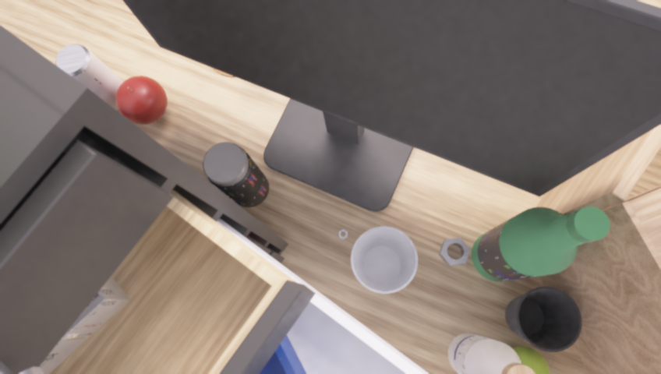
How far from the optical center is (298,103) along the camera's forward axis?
0.772 meters

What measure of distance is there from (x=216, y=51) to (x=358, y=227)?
32.9 centimetres

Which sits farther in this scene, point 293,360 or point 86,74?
point 86,74

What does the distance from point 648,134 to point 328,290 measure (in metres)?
0.452

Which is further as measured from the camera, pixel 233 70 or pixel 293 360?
pixel 233 70

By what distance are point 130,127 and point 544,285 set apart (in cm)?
63.5

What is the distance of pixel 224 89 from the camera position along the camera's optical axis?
798 millimetres

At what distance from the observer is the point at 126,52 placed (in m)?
0.829

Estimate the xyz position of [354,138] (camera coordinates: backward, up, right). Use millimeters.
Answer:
(-724, 76, 37)

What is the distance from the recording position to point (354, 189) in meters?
0.730

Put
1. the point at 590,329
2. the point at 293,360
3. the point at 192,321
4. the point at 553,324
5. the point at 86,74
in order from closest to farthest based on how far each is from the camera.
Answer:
1. the point at 192,321
2. the point at 293,360
3. the point at 590,329
4. the point at 553,324
5. the point at 86,74

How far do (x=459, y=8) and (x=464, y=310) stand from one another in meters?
0.483

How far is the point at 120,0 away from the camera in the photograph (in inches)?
33.71

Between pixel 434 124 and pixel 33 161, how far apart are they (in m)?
0.412

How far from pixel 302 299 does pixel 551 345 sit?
43.1 centimetres

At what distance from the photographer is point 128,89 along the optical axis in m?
0.729

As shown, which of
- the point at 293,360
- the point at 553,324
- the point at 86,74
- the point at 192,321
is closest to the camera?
the point at 192,321

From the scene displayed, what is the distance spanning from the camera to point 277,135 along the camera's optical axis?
2.494 ft

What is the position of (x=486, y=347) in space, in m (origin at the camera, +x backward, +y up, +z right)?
(-0.532, -0.183, 0.179)

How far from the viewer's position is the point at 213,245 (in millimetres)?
391

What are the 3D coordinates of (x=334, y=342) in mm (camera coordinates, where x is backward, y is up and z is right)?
(-468, -156, 4)

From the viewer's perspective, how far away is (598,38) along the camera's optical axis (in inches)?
11.69
